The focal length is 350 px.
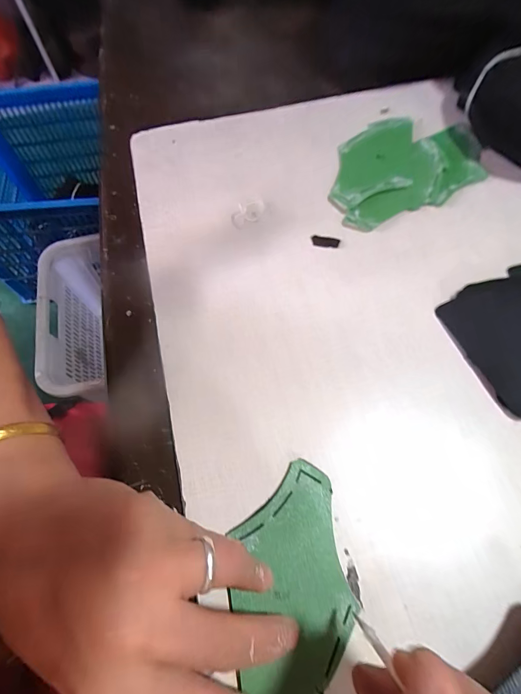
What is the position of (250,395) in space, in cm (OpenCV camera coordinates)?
(-0.7, 3.4, 24.6)

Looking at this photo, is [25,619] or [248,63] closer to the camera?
[25,619]

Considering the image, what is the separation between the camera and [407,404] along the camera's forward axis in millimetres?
240

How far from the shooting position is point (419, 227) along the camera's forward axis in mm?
301

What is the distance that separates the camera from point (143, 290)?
0.29 m

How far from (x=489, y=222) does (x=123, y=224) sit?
0.32m

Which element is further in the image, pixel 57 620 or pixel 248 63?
pixel 248 63

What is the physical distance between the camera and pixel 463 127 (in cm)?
34.8

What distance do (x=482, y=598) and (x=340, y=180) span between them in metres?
0.32

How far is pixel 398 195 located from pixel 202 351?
0.733 feet

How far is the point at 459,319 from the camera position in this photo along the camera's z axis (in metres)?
0.26

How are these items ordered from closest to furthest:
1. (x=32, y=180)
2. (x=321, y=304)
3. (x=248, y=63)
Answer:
(x=321, y=304) < (x=248, y=63) < (x=32, y=180)

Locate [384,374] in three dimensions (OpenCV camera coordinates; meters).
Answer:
(0.089, 0.020, 0.250)

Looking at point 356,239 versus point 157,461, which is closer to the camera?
point 157,461

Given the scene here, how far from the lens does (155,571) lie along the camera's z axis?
0.468ft

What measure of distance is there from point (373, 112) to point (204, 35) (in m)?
0.25

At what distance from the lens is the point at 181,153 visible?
0.36 metres

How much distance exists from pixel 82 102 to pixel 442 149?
4.174 ft

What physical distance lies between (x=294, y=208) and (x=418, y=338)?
0.16m

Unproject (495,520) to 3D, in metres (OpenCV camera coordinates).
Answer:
(0.140, 0.104, 0.209)

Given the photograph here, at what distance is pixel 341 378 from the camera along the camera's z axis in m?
0.25

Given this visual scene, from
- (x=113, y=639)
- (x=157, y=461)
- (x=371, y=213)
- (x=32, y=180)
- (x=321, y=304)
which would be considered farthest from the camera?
(x=32, y=180)

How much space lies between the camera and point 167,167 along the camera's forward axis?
34.6cm
